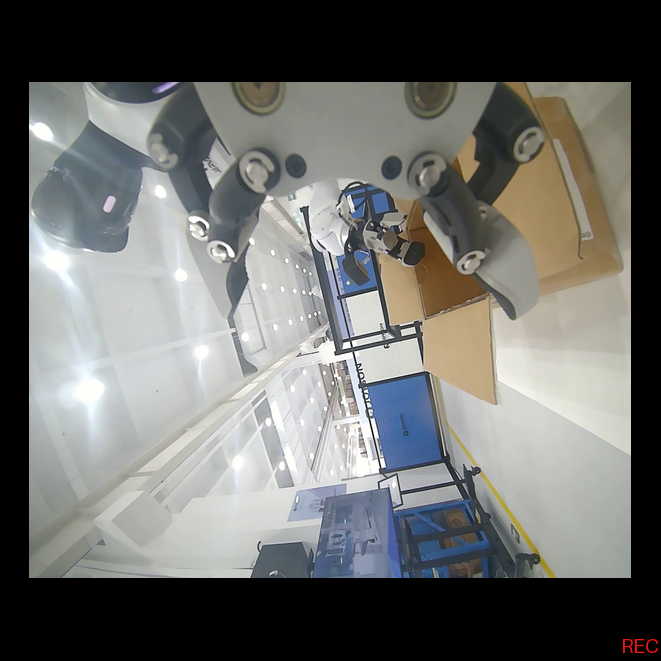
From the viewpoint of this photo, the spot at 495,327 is 0.5m away.
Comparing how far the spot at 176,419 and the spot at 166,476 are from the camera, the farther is the spot at 176,419.
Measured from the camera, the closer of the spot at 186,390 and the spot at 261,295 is the spot at 186,390.
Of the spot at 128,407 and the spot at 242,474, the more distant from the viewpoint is the spot at 242,474.
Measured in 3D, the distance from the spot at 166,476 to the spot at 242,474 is 1.4m.
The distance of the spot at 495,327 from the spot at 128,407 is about 5.2m.
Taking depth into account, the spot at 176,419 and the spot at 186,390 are 0.6m apart.
